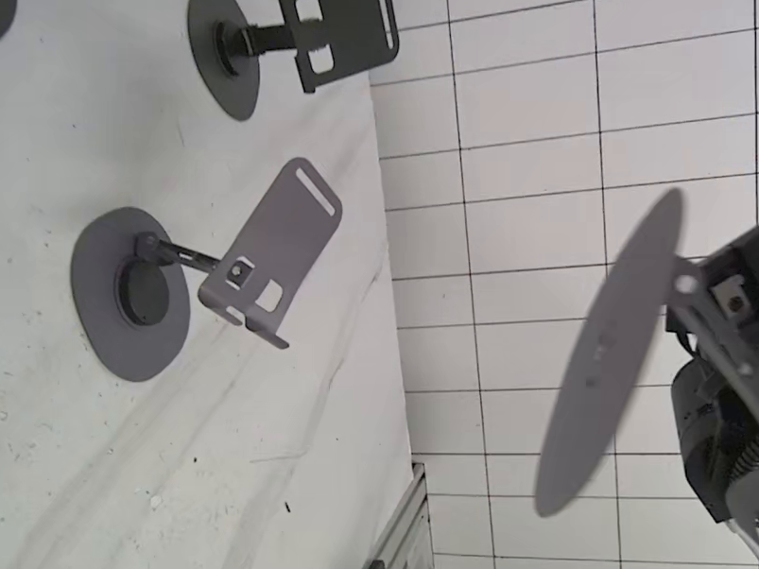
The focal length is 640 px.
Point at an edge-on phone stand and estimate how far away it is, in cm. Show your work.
Position in the image: (132, 305)
Edges: (78, 313), (327, 242)
Apparent size = √((327 - 78)² + (313 - 242)²) = 259 px
Real size ≈ 12.6 cm
Depth = focal length × real size / apparent size = 640 × 12.6 / 259 = 31.1 cm
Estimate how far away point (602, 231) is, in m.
0.748
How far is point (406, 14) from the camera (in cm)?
74.8
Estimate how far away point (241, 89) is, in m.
0.456
